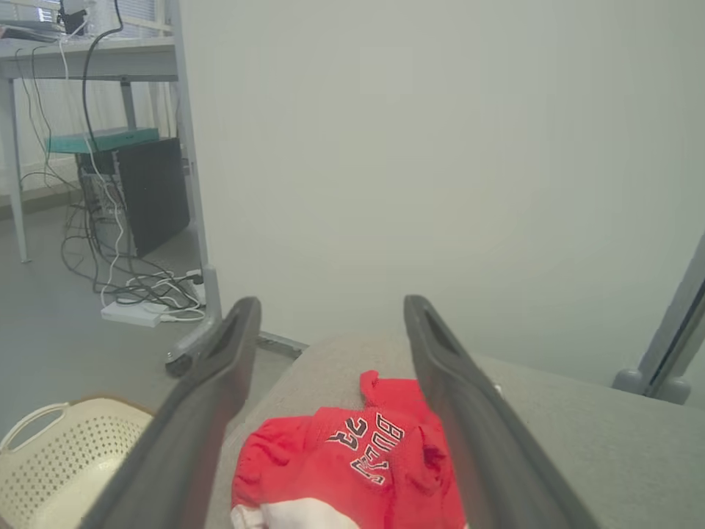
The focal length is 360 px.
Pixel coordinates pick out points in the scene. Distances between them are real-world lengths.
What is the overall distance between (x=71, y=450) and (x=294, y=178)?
2.180 feet

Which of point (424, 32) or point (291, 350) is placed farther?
point (291, 350)

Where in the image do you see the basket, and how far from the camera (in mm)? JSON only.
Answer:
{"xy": [53, 470], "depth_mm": 569}

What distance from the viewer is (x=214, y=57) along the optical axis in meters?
0.736

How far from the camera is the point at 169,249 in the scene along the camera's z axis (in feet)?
5.597

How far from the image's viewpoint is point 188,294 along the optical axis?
128.4cm

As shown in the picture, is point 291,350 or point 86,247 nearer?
point 291,350

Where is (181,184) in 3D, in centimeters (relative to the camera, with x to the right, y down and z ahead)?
(-89.4, -41.9, 185.6)

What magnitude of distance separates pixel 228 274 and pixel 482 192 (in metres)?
0.664

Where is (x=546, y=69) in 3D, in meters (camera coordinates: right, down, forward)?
(0.284, -0.287, 0.543)

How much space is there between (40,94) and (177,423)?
3018mm

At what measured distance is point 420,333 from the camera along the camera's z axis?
0.292 feet

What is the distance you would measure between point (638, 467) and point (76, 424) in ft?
2.673

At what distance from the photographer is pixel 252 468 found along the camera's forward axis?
246mm

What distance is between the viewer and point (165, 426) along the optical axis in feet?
0.202

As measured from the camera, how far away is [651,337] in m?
0.616

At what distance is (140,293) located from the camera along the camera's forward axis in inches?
49.61

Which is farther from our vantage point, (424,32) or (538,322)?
(538,322)
